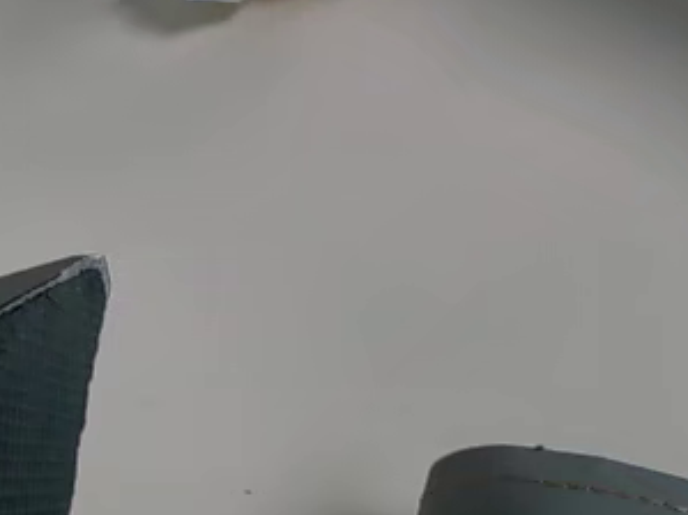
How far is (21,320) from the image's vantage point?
79 mm

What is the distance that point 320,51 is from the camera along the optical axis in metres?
0.269

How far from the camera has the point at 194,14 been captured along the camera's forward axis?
0.922ft

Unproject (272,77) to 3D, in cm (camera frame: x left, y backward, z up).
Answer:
(2.1, -26.2, 5.3)

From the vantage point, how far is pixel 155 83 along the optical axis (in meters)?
0.259

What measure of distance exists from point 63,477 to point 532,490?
78mm

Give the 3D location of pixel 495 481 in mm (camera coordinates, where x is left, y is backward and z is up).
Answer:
(-23, -143, -34)

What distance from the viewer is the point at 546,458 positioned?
0.144 meters

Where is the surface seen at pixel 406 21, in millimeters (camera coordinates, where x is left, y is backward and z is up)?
(-19, -280, 74)

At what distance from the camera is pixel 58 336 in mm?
87

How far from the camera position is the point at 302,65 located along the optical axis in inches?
10.44

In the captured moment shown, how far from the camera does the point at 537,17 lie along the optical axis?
281 millimetres

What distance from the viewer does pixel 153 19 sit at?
0.279m
